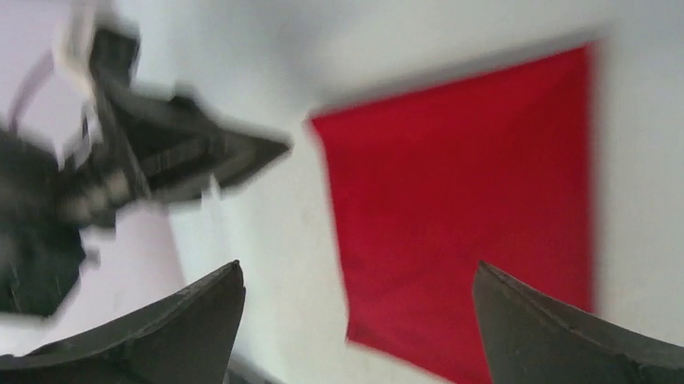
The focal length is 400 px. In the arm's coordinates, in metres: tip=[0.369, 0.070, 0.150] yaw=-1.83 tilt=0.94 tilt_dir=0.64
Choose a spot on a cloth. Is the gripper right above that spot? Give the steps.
Cloth: pixel (458, 158)
Spot straight below the gripper: (530, 193)
Error right in the image ≈ -0.051 m
Error up in the image ≈ 0.013 m
Image right, in the arm's axes = (cos(yaw), sin(yaw)) = (cos(-1.83), sin(-1.83)) = (-0.256, -0.967)
Image up, in the arm's axes = (-sin(yaw), cos(yaw)) = (0.967, -0.256)
Move = error right · image right + error up · image up = -0.051 · (-0.256, -0.967) + 0.013 · (0.967, -0.256) = (0.026, 0.046) m
Goal = tip + move = (0.369, 0.070) + (0.026, 0.046) = (0.395, 0.116) m
Length of the move = √(0.026² + 0.046²) = 0.053 m
Lined up (within 0.02 m)? 0.053 ≥ 0.02, so no
